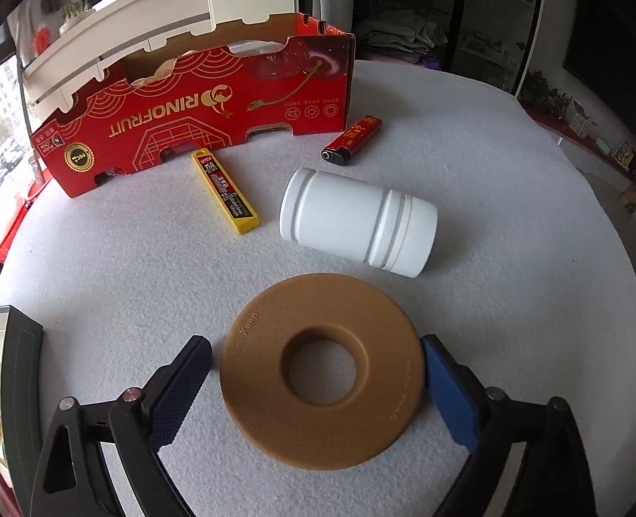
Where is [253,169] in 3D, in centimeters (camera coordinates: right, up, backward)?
(-4.6, 6.4, -17.8)

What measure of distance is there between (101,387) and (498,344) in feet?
0.71

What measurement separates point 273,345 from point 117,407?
0.208 feet

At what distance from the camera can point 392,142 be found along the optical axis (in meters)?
0.20

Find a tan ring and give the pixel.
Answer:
(324,370)

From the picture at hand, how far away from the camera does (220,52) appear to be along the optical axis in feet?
0.41

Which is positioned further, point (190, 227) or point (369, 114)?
point (369, 114)

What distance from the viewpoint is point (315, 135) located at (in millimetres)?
204

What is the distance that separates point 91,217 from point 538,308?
1.105ft

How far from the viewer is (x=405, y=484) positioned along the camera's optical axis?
7.7 centimetres

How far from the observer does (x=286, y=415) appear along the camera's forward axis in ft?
0.27

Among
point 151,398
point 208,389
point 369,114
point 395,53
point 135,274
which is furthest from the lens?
point 395,53

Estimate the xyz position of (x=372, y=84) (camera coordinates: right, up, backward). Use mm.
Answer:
(69, 219, -275)

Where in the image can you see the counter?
[104,274]

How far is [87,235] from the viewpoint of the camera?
0.15m

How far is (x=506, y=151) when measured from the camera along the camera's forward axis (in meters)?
0.21

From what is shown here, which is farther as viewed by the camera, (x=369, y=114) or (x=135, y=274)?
(x=369, y=114)

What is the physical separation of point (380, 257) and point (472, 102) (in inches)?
13.12

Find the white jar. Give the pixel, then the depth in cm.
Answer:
[358, 222], 10.5 cm

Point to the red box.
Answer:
(199, 102)

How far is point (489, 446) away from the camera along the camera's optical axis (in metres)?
0.04
